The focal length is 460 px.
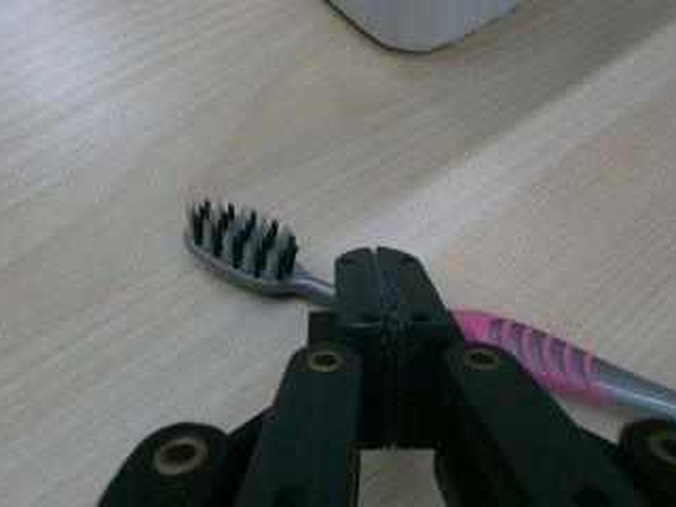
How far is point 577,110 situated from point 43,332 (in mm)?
168

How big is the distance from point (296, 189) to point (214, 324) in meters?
0.045

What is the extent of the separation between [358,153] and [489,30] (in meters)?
0.071

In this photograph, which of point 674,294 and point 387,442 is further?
point 674,294

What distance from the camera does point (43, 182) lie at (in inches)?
5.26

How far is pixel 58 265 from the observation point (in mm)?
123

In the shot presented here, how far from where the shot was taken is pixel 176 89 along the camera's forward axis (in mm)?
148

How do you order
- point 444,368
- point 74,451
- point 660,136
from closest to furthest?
point 444,368, point 74,451, point 660,136

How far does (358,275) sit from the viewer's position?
91 millimetres

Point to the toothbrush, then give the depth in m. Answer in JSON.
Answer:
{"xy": [241, 241], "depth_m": 0.119}

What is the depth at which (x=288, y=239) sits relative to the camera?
0.384ft

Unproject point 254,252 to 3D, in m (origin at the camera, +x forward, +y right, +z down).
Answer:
(0.117, -0.021, 0.000)

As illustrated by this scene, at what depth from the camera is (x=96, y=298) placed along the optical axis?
119 millimetres

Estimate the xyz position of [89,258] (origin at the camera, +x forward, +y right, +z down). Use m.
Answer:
(0.124, -0.067, 0.001)

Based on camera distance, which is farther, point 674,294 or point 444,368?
point 674,294

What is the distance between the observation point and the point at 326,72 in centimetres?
15.2

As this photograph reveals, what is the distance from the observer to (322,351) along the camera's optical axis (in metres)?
0.072

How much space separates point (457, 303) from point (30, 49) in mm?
163
